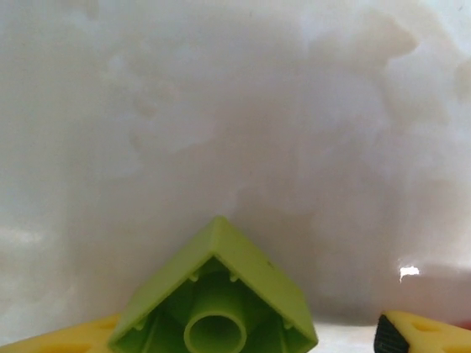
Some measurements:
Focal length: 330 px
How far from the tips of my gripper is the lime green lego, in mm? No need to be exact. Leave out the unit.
24

